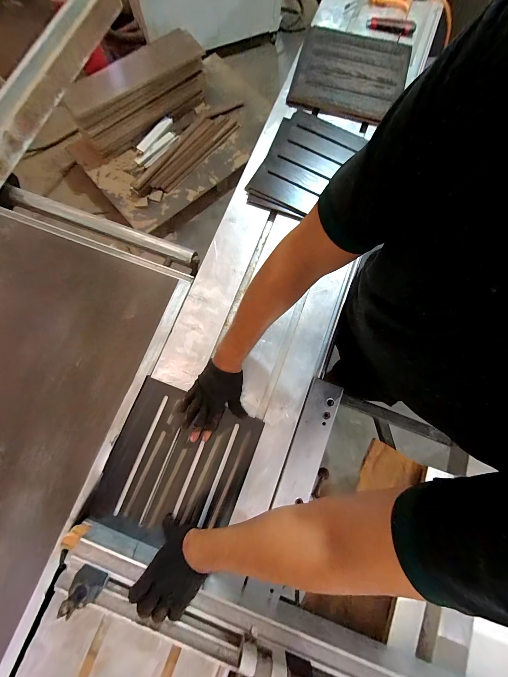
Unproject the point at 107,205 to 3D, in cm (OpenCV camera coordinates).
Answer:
(-87.3, -79.6, 152.4)

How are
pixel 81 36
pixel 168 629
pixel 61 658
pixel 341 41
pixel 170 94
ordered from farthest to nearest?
pixel 170 94, pixel 341 41, pixel 81 36, pixel 61 658, pixel 168 629

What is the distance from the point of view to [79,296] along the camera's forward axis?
615 millimetres

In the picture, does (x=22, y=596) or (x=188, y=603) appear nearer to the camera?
(x=188, y=603)

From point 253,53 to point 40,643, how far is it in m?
3.164

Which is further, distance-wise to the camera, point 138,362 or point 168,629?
point 138,362

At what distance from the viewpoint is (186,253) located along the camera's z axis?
0.699m

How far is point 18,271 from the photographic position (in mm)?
637

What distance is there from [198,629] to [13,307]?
77.6cm

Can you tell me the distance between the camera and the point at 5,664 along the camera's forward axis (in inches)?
19.53

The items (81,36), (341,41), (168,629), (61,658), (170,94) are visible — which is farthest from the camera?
(170,94)

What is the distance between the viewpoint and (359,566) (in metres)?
0.249

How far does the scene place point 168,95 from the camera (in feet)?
4.943

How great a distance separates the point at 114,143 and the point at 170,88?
1.500 feet

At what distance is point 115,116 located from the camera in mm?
1422

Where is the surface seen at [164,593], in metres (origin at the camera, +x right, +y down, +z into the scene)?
(-0.156, 0.443, 0.444)

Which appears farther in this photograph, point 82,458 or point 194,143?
point 194,143

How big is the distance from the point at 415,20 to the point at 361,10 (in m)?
0.175

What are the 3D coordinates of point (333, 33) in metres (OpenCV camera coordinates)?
(0.250, -0.953, 0.798)

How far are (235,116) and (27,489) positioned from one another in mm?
2085

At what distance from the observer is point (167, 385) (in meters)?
0.595

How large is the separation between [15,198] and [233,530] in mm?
994

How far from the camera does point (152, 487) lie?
55.5 cm
